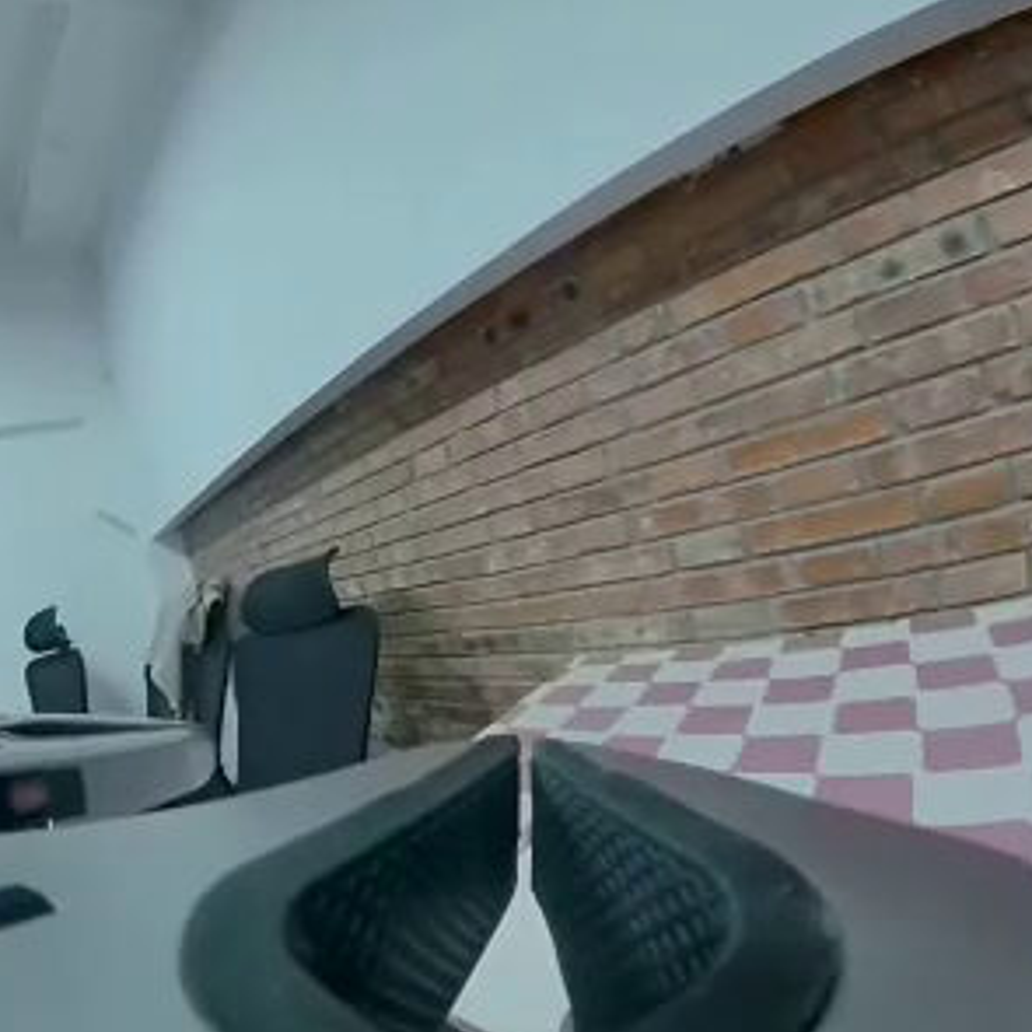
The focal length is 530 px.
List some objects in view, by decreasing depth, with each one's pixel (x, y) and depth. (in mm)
black office chair: [54, 676], 1655 mm
black office chair: [204, 666], 1437 mm
black office chair: [306, 666], 1072 mm

